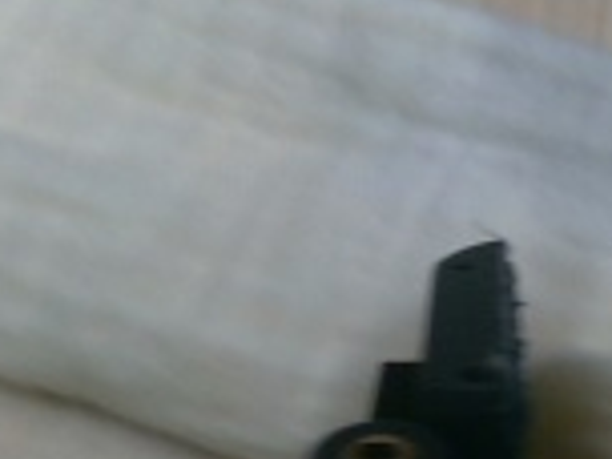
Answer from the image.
The actual distance between the spot at pixel (14, 259) and the spot at pixel (501, 46) is close to nine centimetres.
Between the spot at pixel (247, 279) and the spot at pixel (481, 420), the distance is seven centimetres.
Of the spot at pixel (38, 384) and the spot at pixel (58, 58), the one nearer the lens is the spot at pixel (38, 384).
The vector from the spot at pixel (392, 54) to the spot at pixel (38, 384) has a length of eight centimetres.
From the viewpoint of this photo, the spot at pixel (392, 54) is sixteen centimetres away.
Looking through the camera, the spot at pixel (14, 259) is about fifteen centimetres away.
The depth of the spot at pixel (501, 46) minus the depth of the spot at pixel (481, 420) comes out to eight centimetres.
The camera sees the spot at pixel (247, 279) at a depth of fourteen centimetres.
